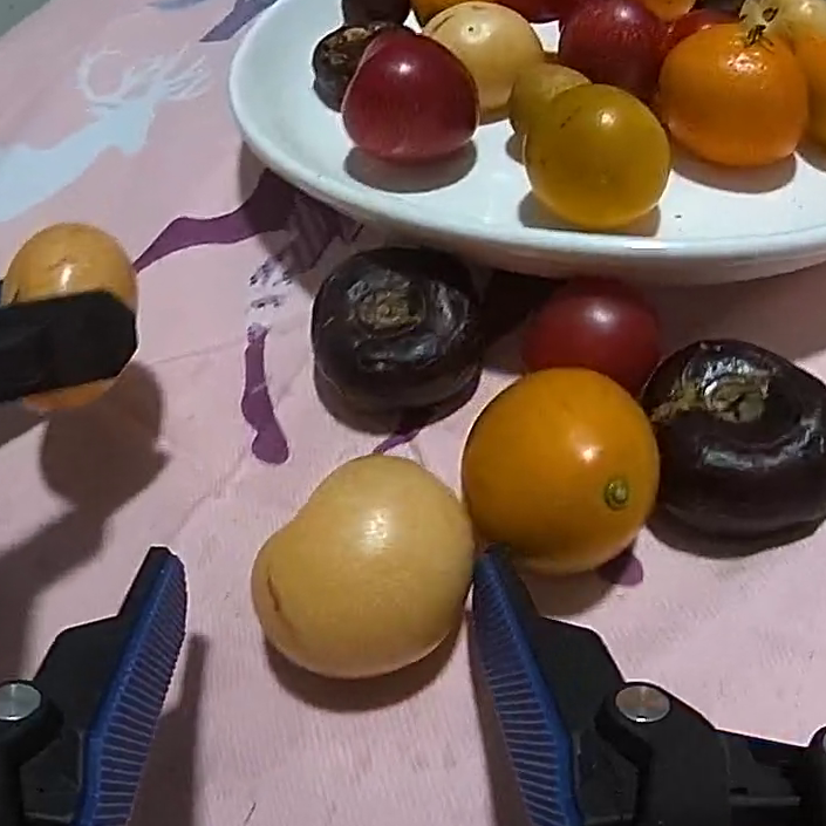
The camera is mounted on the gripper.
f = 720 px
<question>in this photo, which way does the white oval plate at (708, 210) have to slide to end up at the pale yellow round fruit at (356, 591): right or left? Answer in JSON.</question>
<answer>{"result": "left"}</answer>
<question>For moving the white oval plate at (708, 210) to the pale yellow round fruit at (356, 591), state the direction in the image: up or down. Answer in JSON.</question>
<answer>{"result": "down"}</answer>
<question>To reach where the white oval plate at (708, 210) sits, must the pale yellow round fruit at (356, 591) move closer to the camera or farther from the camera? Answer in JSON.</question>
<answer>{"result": "farther"}</answer>
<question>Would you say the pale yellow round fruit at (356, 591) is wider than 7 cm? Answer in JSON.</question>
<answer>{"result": false}</answer>
